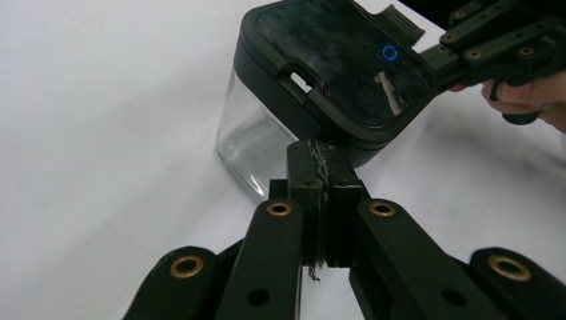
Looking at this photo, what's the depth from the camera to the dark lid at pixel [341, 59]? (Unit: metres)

0.117 metres

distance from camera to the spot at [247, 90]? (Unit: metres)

0.119 metres

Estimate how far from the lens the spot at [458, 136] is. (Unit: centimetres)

26.6 centimetres

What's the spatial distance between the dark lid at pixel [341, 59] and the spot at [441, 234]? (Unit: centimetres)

14.9 centimetres

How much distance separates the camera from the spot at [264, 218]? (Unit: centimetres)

7.0 centimetres

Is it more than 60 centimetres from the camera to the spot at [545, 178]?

no

